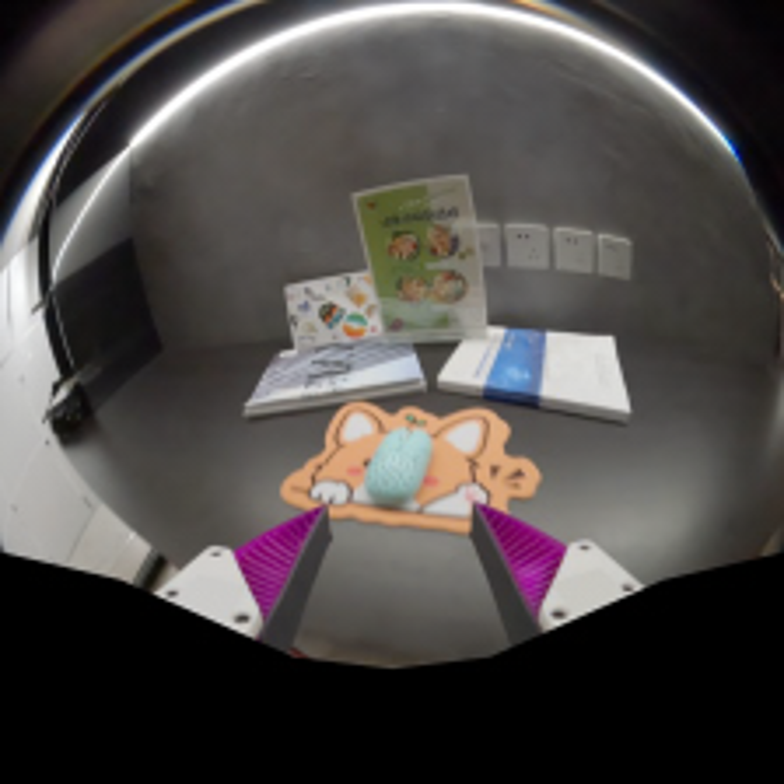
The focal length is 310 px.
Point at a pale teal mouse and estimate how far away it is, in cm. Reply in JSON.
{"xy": [397, 467], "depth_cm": 29.8}
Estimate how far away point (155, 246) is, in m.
0.68
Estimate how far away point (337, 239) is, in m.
0.59
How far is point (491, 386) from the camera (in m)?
0.42
